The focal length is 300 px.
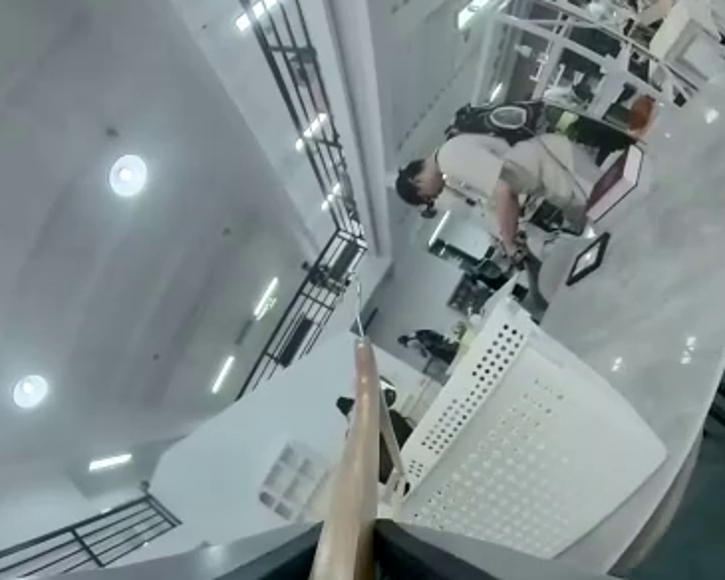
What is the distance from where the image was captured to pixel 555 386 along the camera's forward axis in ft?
0.76

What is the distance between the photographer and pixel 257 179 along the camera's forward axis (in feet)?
19.83

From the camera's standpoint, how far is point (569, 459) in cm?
23.0

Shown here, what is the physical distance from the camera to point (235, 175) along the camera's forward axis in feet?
19.25

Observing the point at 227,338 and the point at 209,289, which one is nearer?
the point at 209,289

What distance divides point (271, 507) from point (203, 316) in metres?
4.76

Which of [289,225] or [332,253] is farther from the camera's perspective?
[289,225]

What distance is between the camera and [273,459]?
3.38 metres

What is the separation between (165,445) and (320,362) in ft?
19.34

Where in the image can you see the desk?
(712, 267)

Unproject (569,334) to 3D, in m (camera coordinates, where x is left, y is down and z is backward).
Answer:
(-0.501, 0.084, -0.645)

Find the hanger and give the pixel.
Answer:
(348, 505)

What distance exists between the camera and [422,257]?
661.3cm

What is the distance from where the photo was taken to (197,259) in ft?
19.10

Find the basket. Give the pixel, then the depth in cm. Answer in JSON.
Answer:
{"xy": [535, 426], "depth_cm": 23.8}

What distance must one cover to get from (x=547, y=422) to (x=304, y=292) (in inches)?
235.85

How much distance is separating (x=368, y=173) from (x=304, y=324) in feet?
10.34

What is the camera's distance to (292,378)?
377.6 centimetres

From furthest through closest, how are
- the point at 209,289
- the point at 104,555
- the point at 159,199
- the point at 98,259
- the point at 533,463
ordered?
1. the point at 209,289
2. the point at 159,199
3. the point at 98,259
4. the point at 104,555
5. the point at 533,463

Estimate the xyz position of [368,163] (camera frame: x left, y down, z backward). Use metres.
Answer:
(-0.071, -1.476, -3.547)
